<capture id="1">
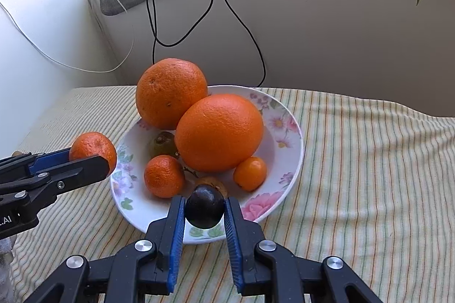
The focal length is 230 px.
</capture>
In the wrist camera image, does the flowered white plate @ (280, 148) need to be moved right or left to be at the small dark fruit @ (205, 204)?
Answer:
left
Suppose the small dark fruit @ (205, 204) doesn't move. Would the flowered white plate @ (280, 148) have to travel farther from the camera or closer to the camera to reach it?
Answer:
closer
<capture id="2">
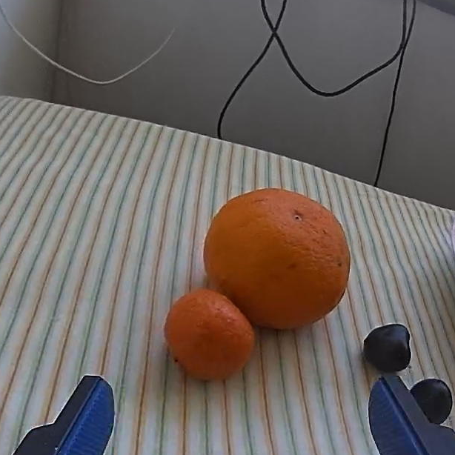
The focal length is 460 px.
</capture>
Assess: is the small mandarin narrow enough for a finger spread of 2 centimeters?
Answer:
no
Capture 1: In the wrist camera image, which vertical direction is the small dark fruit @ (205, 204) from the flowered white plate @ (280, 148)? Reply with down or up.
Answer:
down
